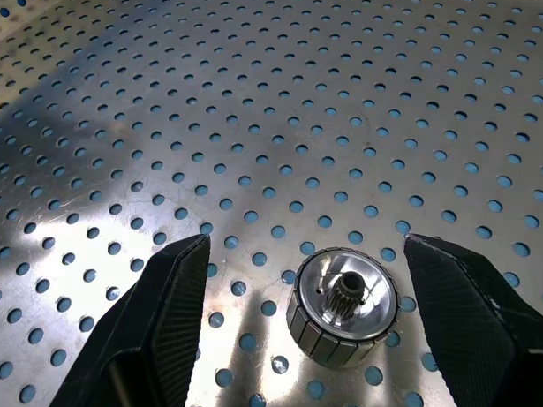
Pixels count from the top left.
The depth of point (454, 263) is 8 cm.
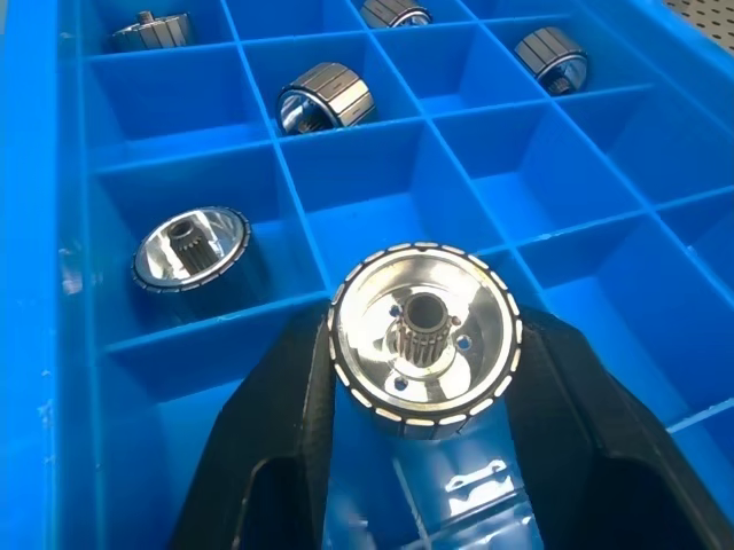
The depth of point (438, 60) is 20 cm.
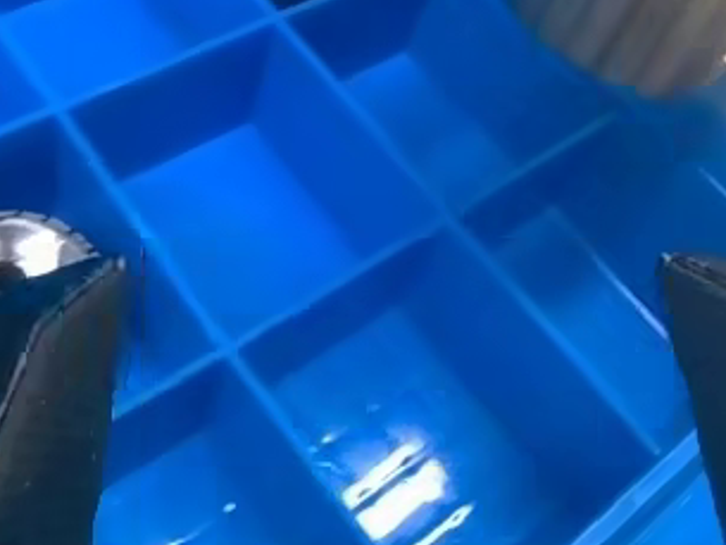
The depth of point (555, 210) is 22 cm.
